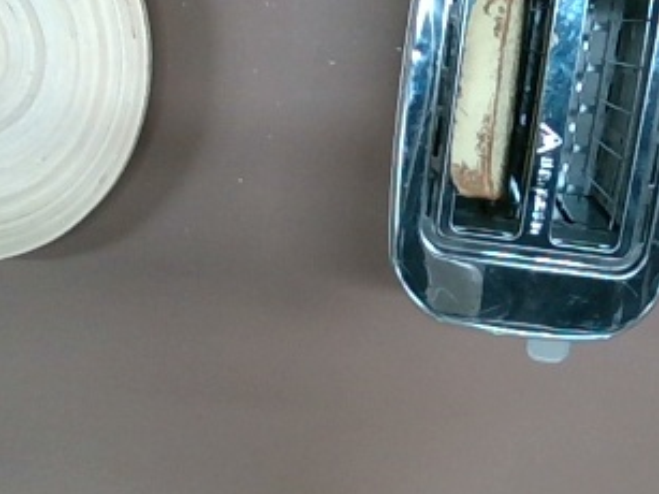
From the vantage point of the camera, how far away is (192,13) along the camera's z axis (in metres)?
0.60

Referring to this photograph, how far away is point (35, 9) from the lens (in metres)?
0.60

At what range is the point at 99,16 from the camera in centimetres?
58.5

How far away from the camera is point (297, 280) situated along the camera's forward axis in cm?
64.0

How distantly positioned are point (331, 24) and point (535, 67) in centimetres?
20.3

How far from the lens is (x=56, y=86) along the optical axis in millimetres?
613

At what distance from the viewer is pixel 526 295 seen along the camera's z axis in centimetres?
43.0

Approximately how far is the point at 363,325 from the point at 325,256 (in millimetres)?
61

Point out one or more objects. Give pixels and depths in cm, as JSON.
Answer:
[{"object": "toaster", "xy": [561, 86], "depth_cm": 40.2}, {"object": "toast", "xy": [492, 86], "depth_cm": 36.9}]

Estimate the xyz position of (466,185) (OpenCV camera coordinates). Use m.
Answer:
(0.066, -0.029, 0.392)

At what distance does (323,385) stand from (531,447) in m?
0.17

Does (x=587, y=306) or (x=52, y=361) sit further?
(x=52, y=361)

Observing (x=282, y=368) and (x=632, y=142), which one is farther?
(x=282, y=368)

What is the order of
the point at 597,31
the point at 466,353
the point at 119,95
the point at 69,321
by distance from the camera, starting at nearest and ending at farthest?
the point at 597,31, the point at 119,95, the point at 466,353, the point at 69,321

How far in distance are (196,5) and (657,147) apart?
0.35 metres

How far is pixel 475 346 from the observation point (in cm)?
63.1

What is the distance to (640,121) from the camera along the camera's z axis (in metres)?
0.41

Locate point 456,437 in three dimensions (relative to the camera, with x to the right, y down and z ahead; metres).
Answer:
(0.101, 0.151, 0.653)
